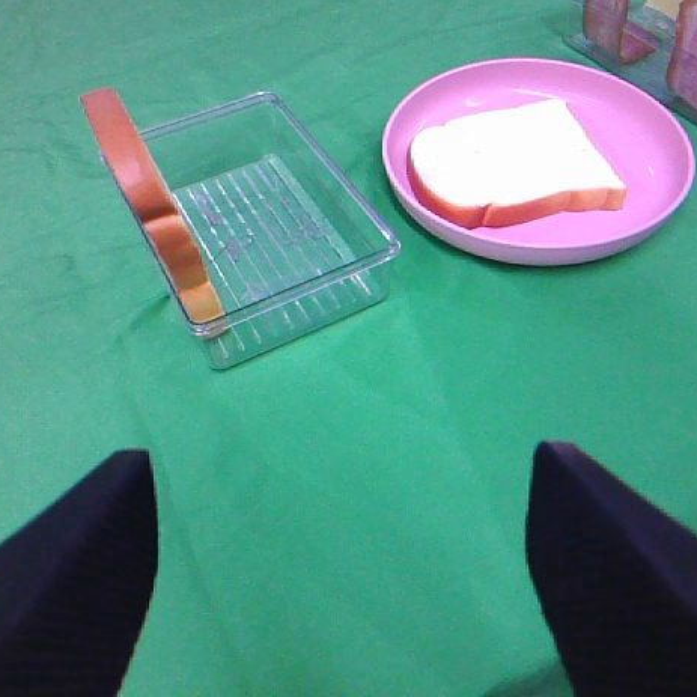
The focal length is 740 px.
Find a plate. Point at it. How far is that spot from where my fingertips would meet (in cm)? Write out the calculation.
Where the fingertips would meet: pixel (338, 497), depth ≈ 12.1 cm
Plate: pixel (634, 131), depth ≈ 54.9 cm
Forward = object depth - fingertip depth = 54.9 - 12.1 = 42.8 cm
Right of the fingertips ≈ 21.7 cm
Down from the fingertips ≈ -15.7 cm
Straight-line distance = sqrt(forward^2 + right^2 + down^2) = sqrt(42.8^2 + 21.7^2 + (-15.7)^2) = 50.5 cm
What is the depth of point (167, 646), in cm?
34.2
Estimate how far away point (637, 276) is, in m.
0.476
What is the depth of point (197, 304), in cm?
42.8
